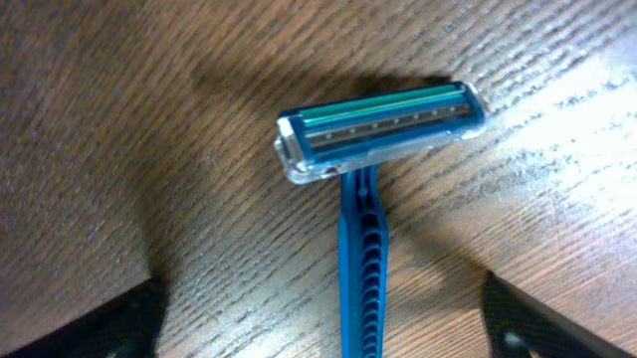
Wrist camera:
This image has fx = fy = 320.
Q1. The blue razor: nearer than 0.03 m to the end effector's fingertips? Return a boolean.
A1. False

